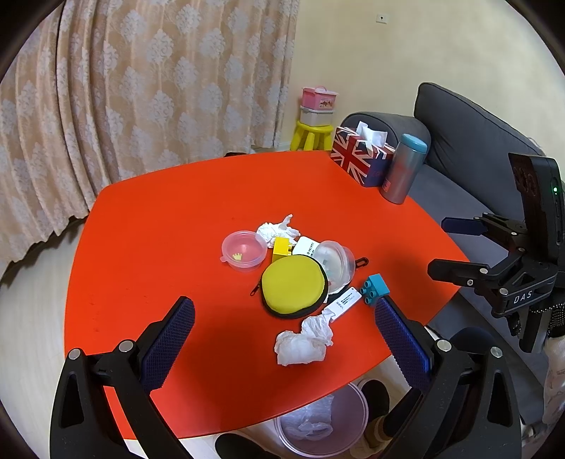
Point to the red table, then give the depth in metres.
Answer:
(169, 212), 0.347 metres

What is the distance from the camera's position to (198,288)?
0.253m

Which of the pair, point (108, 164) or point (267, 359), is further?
point (108, 164)

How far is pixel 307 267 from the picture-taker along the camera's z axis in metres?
0.243

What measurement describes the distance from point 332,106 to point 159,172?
1390 mm

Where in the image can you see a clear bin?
[364,417]

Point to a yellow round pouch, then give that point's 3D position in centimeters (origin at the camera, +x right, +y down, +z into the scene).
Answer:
(293, 286), at (1.0, 5.2, 23.3)

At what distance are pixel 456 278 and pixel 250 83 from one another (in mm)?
1286

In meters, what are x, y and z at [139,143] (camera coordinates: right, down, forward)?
(-0.731, -0.480, 0.837)

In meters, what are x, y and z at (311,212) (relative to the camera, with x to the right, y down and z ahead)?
(0.049, -0.048, 0.388)

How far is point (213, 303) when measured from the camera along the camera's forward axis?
0.243 meters

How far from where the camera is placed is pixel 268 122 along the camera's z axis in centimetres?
127.8

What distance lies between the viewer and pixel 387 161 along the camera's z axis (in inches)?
17.37

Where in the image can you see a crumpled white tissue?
(302, 341)

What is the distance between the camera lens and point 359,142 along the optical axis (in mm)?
451

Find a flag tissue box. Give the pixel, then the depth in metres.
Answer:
[360,155], 0.464 metres

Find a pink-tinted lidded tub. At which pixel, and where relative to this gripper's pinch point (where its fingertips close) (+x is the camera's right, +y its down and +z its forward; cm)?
(244,251), offset (-5.5, -1.8, 16.5)

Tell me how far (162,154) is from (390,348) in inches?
47.28

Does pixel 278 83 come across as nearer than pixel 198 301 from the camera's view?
No

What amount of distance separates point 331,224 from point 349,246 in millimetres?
56

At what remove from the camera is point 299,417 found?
453 mm

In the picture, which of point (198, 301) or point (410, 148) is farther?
point (410, 148)

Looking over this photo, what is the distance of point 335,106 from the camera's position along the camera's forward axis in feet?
4.688
